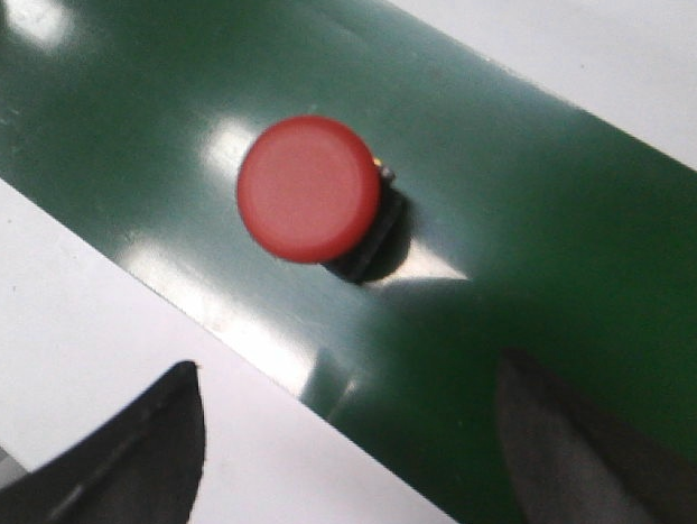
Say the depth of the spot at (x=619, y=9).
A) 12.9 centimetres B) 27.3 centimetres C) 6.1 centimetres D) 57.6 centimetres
B
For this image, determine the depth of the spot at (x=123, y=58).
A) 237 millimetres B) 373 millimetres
A
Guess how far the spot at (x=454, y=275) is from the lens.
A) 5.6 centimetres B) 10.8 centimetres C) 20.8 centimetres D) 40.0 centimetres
C
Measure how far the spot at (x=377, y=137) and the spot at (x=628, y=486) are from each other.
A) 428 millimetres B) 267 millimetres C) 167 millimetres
C
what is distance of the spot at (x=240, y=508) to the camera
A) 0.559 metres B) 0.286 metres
B
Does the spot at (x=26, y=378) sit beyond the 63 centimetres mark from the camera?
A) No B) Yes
A
